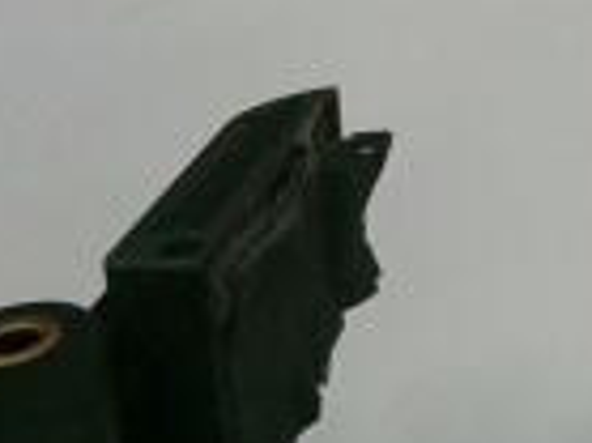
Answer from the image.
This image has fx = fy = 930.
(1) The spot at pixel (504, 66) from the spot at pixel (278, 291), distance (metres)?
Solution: 0.242 m
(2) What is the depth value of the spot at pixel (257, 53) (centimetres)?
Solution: 33.5 cm
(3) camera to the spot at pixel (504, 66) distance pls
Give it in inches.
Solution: 12.2 in
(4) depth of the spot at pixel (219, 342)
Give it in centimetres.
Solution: 7.6 cm
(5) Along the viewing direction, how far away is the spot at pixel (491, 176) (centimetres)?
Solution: 27.6 cm
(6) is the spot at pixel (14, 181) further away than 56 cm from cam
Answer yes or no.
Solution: No
